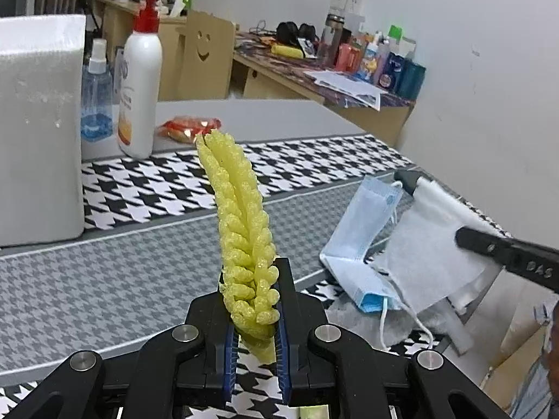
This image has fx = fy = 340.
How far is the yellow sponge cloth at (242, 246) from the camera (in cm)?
9.4
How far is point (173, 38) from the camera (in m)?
1.71
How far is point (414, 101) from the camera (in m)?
1.17
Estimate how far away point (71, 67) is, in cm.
17.8
